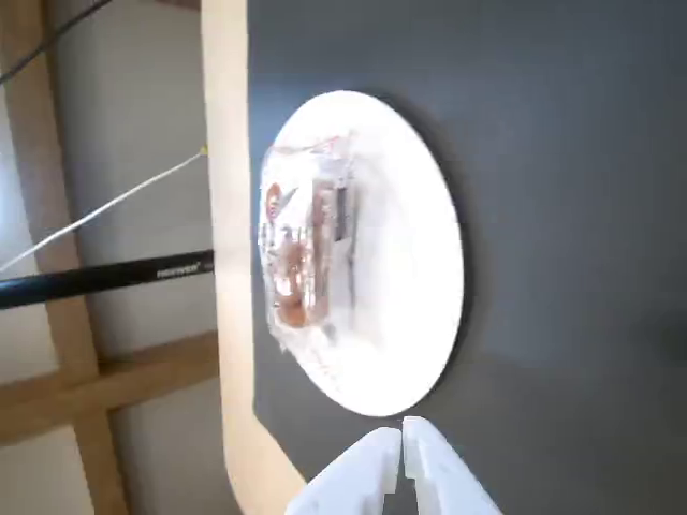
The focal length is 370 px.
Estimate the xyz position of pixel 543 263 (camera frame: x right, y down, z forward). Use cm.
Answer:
(9.7, -0.8, 15.8)

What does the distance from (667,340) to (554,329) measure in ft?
0.122

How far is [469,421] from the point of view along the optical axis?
202mm

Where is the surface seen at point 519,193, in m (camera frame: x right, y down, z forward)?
(0.088, -0.038, 0.160)

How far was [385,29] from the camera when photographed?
0.195 m

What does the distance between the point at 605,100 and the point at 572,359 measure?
0.329 feet

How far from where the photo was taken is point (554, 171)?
147 millimetres

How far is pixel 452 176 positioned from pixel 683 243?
90mm

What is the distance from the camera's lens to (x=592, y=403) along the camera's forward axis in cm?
15.4

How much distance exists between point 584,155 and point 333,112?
0.460 feet

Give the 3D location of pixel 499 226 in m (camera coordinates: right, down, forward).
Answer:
(0.084, -0.025, 0.169)

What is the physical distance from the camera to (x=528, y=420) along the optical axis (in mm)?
176

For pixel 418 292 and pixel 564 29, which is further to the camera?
pixel 418 292

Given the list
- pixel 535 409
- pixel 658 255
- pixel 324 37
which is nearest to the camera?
pixel 658 255

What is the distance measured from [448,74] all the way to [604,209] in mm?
91

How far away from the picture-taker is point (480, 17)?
0.158m

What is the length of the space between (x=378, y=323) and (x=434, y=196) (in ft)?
0.294

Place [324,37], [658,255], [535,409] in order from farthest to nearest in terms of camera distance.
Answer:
[324,37] → [535,409] → [658,255]

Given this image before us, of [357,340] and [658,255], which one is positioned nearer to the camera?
[658,255]

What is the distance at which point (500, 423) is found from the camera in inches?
7.40

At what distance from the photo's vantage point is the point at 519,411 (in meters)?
0.179

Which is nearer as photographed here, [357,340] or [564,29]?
[564,29]

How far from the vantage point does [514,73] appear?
152mm
